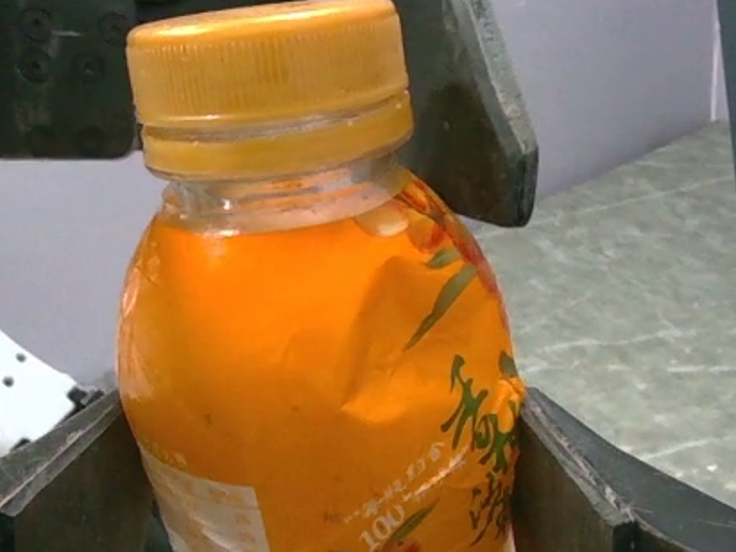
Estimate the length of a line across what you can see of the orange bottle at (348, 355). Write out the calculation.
True size ≈ 5.9 cm
Endpoints: (125, 413), (504, 316)
Size in pixels = sqrt((504 - 125)^2 + (413 - 316)^2) = 391 px
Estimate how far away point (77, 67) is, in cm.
15.6
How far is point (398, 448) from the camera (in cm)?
10.9
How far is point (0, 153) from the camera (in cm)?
15.7
